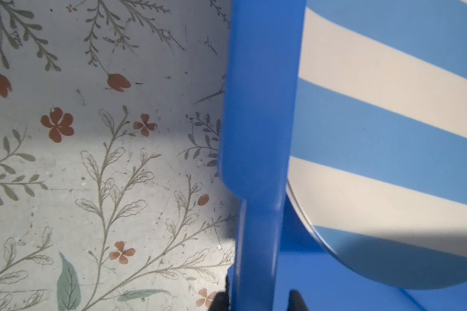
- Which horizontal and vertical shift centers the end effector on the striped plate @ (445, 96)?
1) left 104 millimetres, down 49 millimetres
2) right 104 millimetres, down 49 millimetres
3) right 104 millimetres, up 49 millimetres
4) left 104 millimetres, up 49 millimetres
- 3)
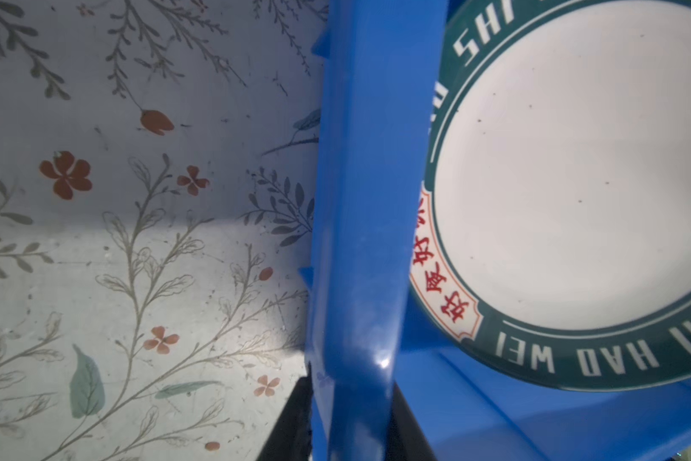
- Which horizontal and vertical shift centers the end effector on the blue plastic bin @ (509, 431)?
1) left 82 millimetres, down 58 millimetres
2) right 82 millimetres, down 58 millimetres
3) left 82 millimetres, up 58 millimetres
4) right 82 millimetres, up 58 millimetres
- 2)
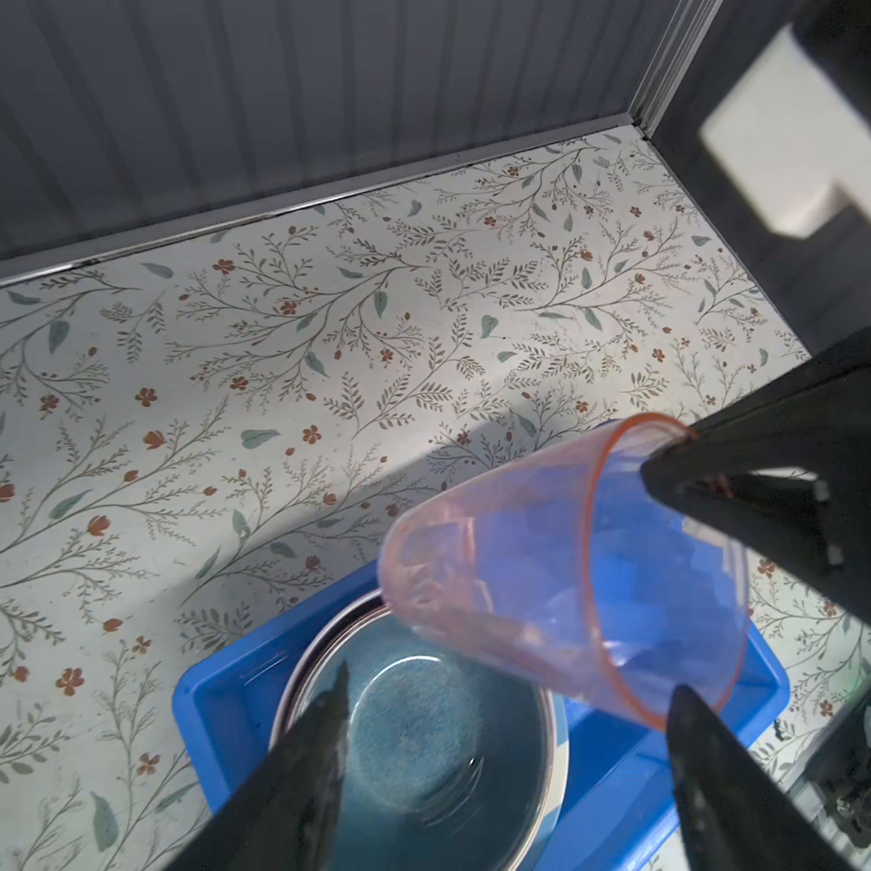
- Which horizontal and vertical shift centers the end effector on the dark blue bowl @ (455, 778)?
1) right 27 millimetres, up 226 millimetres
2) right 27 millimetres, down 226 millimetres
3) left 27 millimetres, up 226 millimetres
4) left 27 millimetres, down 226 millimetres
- 4)
